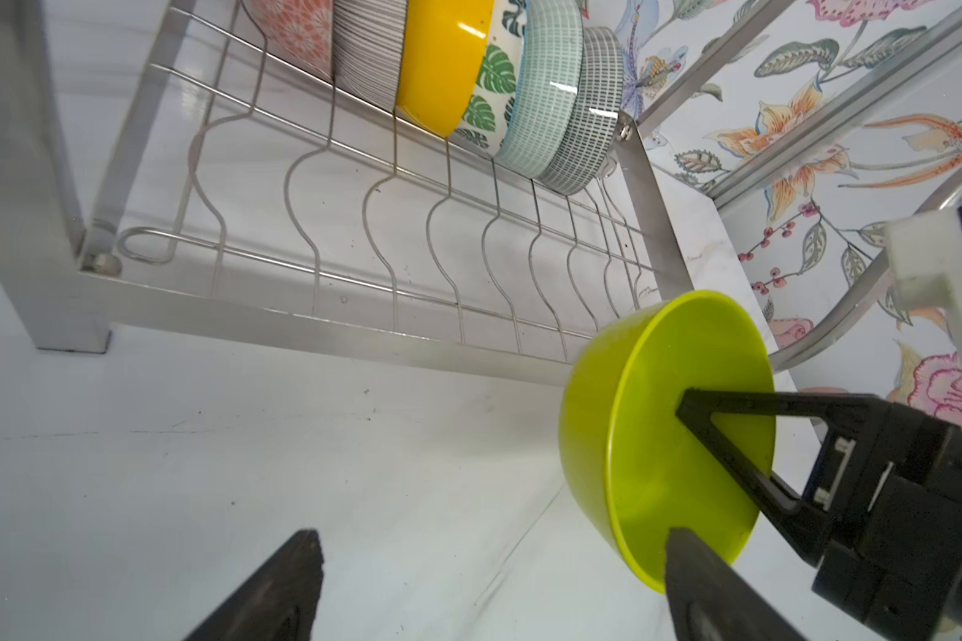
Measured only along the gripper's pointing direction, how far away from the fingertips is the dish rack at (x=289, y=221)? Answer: 0.17 m.
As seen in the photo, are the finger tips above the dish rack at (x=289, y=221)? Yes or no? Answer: No.
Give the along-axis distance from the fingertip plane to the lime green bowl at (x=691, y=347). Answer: That'd be 0.11 m.
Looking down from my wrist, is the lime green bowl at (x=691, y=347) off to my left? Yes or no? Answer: no
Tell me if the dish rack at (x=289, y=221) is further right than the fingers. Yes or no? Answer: no
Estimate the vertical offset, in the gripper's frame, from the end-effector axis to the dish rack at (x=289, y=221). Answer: It's 0.03 m up.
